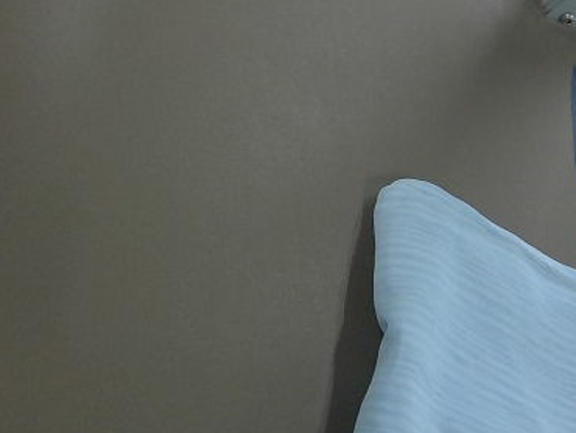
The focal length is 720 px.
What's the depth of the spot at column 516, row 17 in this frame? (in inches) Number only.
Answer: 18.9
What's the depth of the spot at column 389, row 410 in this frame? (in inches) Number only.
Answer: 12.6
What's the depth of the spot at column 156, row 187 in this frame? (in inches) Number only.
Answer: 12.3
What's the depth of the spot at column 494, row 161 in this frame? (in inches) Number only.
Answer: 16.6
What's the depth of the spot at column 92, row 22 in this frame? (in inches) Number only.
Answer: 12.9
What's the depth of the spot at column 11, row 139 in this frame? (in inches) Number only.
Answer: 11.4
